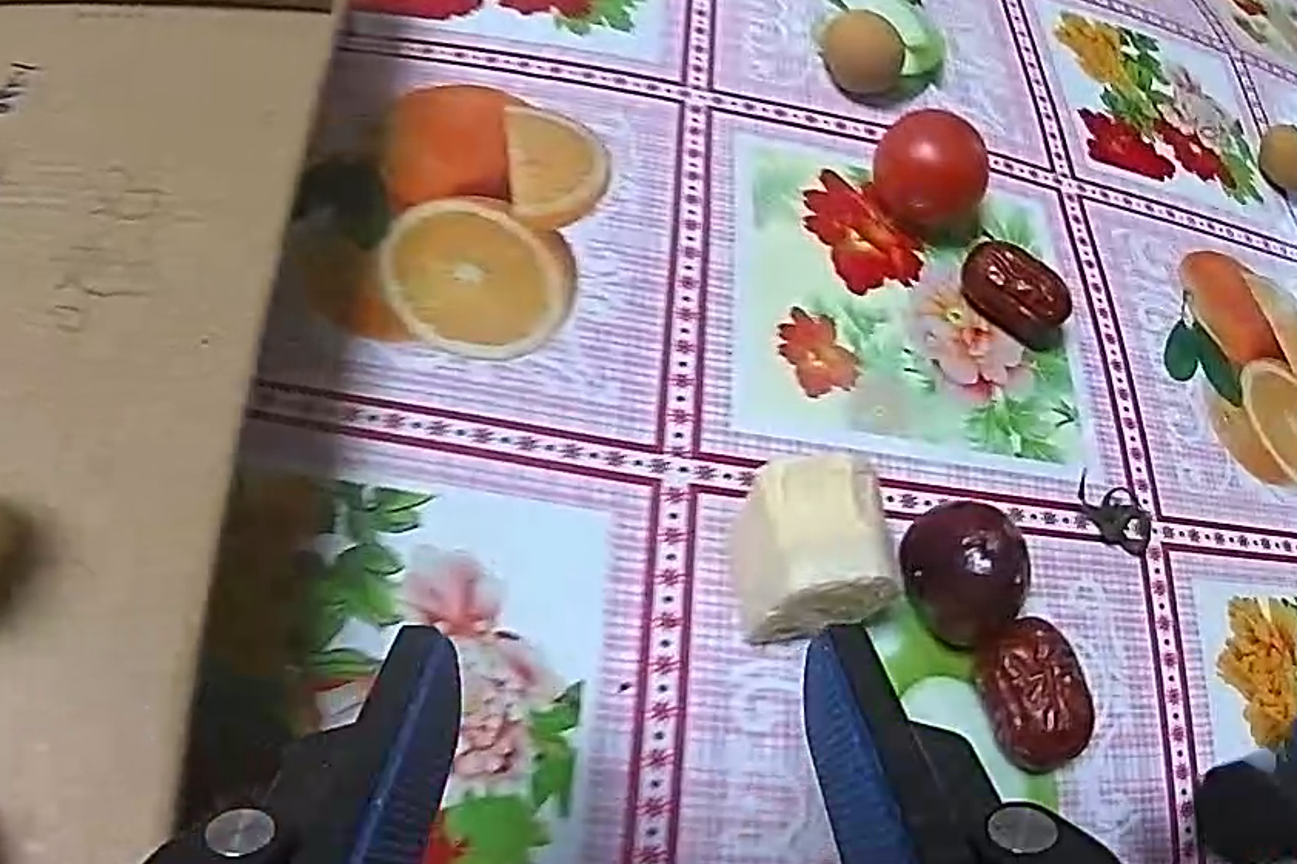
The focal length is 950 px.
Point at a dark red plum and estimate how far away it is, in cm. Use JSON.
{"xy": [966, 573], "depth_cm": 17.7}
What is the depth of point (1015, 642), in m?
0.177
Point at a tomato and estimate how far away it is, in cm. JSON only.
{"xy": [932, 168], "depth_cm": 23.5}
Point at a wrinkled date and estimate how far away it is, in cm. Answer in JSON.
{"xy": [1040, 696], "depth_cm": 17.0}
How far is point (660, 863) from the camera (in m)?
0.158
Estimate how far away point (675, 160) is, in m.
0.251
